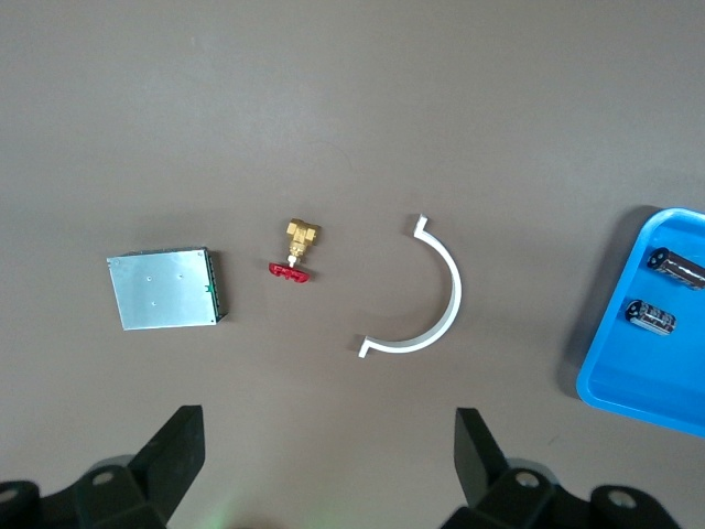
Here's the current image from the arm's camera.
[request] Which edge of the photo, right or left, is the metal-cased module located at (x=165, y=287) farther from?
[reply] right
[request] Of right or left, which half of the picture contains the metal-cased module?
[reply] left
